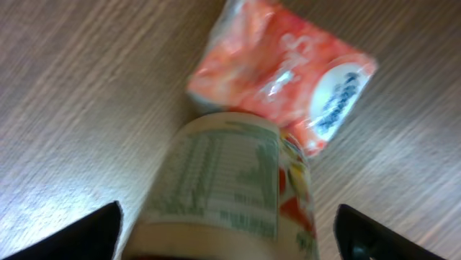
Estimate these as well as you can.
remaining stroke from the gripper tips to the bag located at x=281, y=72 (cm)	4
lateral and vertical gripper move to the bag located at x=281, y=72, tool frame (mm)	right by 24, then up by 50
